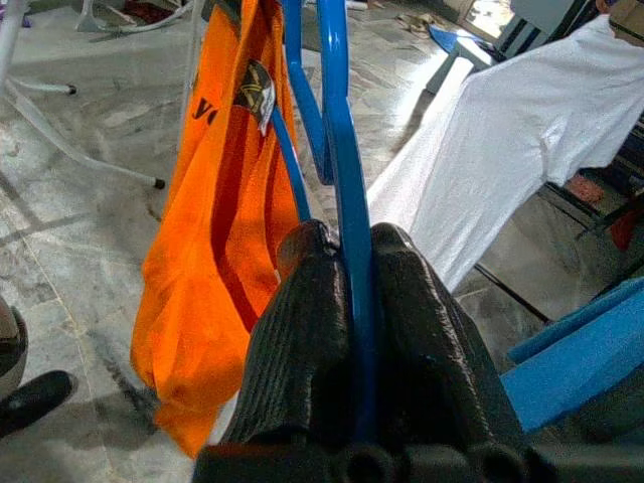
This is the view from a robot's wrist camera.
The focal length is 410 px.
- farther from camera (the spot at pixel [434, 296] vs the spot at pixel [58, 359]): The spot at pixel [58, 359].
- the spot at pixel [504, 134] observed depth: 0.683 m.
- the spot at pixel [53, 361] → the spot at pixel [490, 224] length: 0.892 m.
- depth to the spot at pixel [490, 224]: 0.801 m.
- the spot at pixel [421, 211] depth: 0.764 m.
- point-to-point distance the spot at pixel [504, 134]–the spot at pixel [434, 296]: 0.706 m.
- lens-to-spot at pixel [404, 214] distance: 0.754 m.
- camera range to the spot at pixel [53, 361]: 0.777 m.
